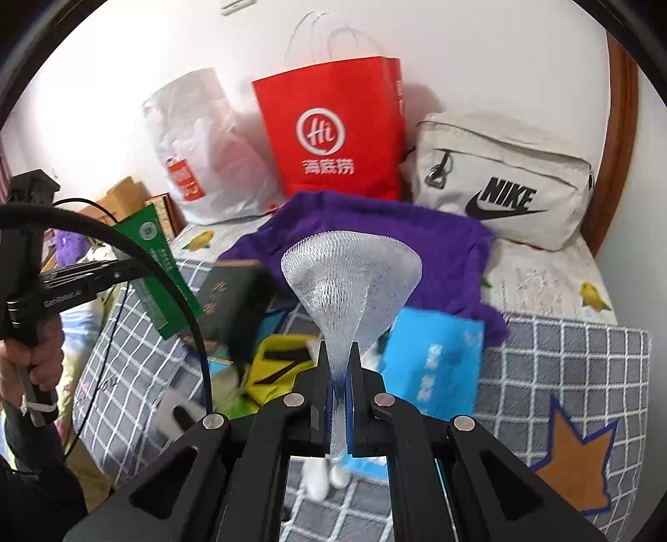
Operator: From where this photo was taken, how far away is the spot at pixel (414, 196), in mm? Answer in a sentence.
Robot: Judging by eye, the spot at pixel (414, 196) is 427 millimetres from the camera.
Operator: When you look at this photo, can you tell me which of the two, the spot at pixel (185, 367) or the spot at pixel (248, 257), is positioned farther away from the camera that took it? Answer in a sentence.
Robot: Comparing the spot at pixel (185, 367) with the spot at pixel (248, 257), the object at greater depth is the spot at pixel (248, 257).
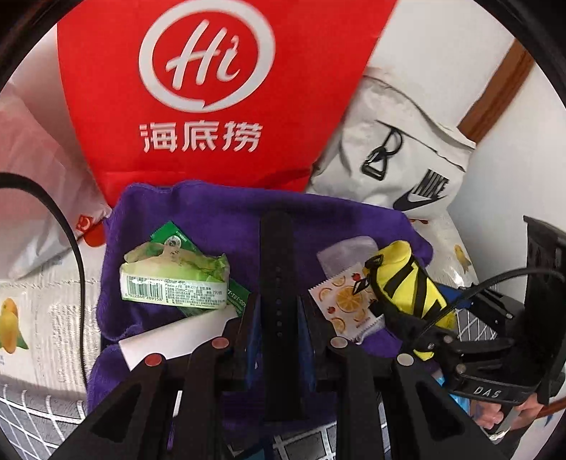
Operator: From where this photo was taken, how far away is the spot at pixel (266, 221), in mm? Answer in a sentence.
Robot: Judging by eye, the spot at pixel (266, 221) is 142 millimetres from the camera.
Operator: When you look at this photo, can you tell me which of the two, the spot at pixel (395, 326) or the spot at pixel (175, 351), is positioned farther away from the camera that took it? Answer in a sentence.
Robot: Comparing the spot at pixel (395, 326) with the spot at pixel (175, 351), the object at greater depth is the spot at pixel (395, 326).
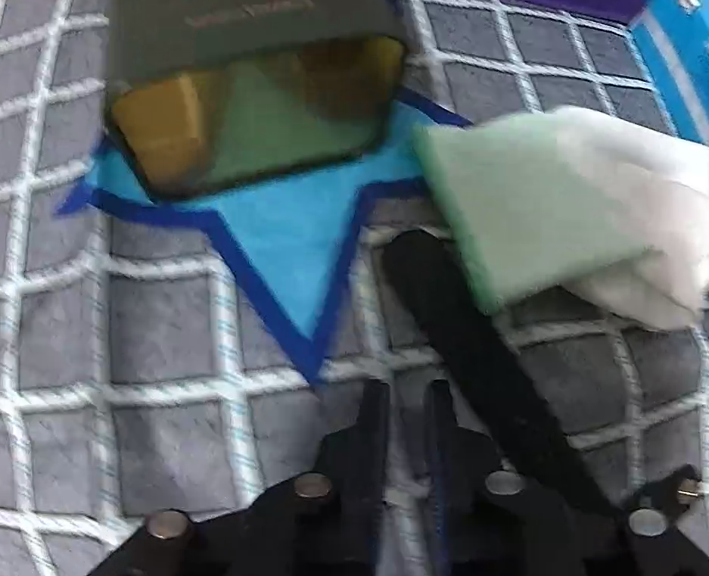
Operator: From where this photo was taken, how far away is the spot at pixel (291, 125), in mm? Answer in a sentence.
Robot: Judging by eye, the spot at pixel (291, 125) is 128 millimetres from the camera.
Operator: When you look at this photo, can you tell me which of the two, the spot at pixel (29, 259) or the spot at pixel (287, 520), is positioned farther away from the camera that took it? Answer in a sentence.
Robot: Comparing the spot at pixel (29, 259) with the spot at pixel (287, 520), the object at greater depth is the spot at pixel (29, 259).
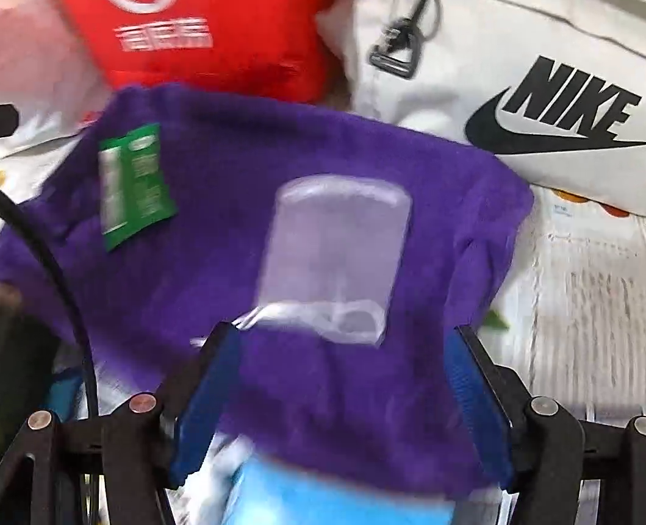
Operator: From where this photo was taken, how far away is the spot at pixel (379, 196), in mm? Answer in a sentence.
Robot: Judging by eye, the spot at pixel (379, 196) is 243 millimetres from the camera.
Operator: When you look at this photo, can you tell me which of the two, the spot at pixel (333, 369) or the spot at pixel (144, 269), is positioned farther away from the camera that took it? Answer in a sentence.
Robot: Comparing the spot at pixel (333, 369) with the spot at pixel (144, 269), the object at greater depth is the spot at pixel (144, 269).
